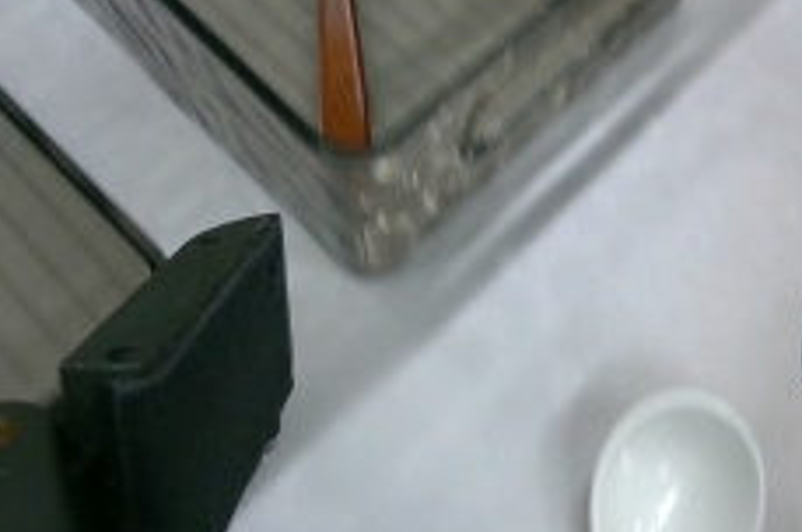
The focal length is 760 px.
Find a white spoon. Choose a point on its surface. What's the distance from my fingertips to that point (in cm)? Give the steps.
Where the fingertips would meet: pixel (554, 257), depth ≈ 11.4 cm
White spoon: pixel (677, 477), depth ≈ 18.4 cm
Forward = object depth − fingertip depth = 18.4 − 11.4 = 7.0 cm
Right of the fingertips ≈ 3.6 cm
Down from the fingertips ≈ 5.8 cm
Distance = √(forward² + right² + down²) = √(7.0² + 3.6² + 5.8²) = 9.8 cm
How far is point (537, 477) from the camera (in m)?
0.196
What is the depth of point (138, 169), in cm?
21.7
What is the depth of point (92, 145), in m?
0.218
